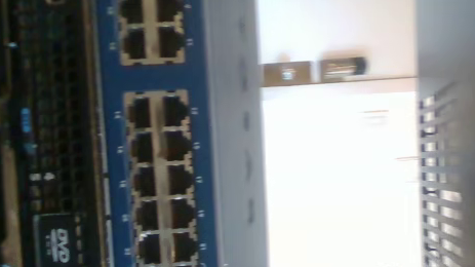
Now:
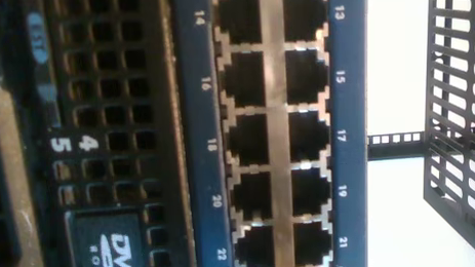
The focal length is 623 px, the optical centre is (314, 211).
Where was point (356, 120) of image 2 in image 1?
[206, 172]
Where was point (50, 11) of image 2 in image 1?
[36, 108]
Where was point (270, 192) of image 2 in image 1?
[157, 214]
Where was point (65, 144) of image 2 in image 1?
[37, 176]
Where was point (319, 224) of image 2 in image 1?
[187, 234]
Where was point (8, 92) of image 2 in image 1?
[12, 149]
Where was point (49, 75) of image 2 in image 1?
[31, 139]
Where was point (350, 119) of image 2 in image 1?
[203, 171]
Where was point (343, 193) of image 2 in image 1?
[201, 216]
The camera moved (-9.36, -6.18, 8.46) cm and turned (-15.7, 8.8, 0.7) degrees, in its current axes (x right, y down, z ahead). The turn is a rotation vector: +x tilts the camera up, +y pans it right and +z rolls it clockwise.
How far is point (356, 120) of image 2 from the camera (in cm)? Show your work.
In image 1: (206, 172)
Lens distortion: small
Without the rotation = (206, 172) rotated by (15.7, -8.8, -0.7) degrees = (92, -11)
Parallax in x = 92 - 356 = -264 px
Pixels from centre = 92 - 314 = -222 px
Depth = (focal length * move right - pixels from centre * move ahead) / parallax = (623 * (-9.36) - (-222) * 8.46) / (-264) = (-5831.28 - (-1878.12)) / (-264) = -3953.16 / (-264) = 15.0 cm
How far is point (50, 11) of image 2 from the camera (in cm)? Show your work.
In image 1: (36, 108)
Lens distortion: small
Without the rotation = (36, 108) rotated by (15.7, -8.8, -0.7) degrees = (-125, -95)
Parallax in x = -125 - 50 = -175 px
Pixels from centre = -125 - 314 = -439 px
Depth = (focal length * move right - pixels from centre * move ahead) / parallax = (623 * (-9.36) - (-439) * 8.46) / (-175) = (-5831.28 - (-3713.94)) / (-175) = -2117.34 / (-175) = 12.1 cm
